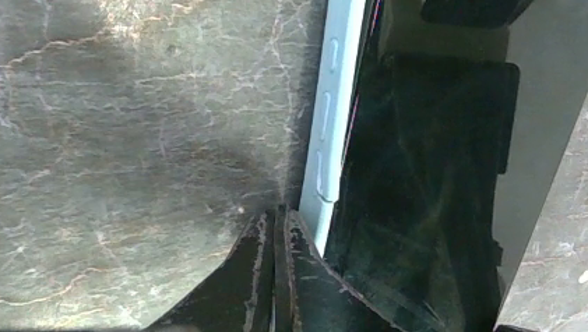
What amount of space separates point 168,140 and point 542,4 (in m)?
0.105

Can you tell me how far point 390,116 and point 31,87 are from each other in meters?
0.079

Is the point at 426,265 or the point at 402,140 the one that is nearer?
the point at 402,140

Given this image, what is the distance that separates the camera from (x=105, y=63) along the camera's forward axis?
0.115 m

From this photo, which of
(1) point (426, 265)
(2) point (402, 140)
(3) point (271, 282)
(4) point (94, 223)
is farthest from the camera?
(1) point (426, 265)

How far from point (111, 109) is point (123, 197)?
0.068ft

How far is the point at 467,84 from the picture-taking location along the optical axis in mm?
154

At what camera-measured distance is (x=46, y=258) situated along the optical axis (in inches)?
5.00

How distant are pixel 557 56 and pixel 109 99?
0.412 ft

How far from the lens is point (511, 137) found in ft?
0.567

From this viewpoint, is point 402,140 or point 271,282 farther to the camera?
point 402,140

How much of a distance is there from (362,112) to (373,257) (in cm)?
4.4

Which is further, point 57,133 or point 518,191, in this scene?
point 518,191

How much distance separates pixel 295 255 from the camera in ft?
0.358

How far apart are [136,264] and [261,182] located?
3.5 centimetres

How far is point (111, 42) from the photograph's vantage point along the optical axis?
0.373 feet

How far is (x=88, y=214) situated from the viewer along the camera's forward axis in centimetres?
12.7

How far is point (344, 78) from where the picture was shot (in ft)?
0.442

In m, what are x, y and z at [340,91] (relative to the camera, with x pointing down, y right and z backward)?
(-0.017, 0.010, -0.136)

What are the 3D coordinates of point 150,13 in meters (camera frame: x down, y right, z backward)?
(-0.030, -0.028, -0.115)

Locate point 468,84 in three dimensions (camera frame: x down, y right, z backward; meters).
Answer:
(-0.021, 0.044, -0.155)

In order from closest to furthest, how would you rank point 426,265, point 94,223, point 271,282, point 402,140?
point 271,282 < point 94,223 < point 402,140 < point 426,265

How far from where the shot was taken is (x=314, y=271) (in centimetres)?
10.2
